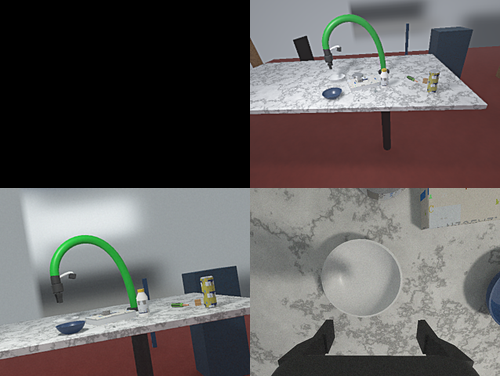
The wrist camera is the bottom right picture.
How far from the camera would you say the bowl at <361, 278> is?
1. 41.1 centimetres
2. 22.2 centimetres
2. 22.2 centimetres
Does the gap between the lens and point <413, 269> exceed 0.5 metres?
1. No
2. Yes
1. No
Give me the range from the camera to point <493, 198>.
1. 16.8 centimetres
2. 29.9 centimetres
1. 16.8 centimetres
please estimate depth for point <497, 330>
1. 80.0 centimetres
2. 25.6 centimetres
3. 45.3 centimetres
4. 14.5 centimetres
2. 25.6 centimetres
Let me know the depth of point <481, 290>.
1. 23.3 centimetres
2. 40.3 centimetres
1. 23.3 centimetres
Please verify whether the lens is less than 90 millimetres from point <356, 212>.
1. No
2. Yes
1. No
